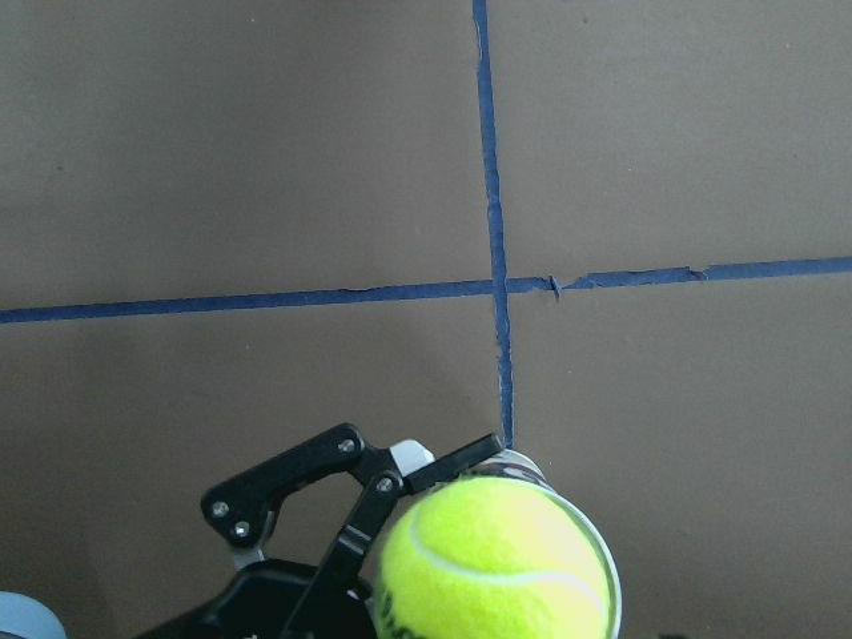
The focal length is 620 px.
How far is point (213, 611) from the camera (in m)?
0.20
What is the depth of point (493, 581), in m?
0.14
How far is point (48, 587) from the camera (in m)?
0.42
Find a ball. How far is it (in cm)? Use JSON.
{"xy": [489, 559], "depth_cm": 14.5}
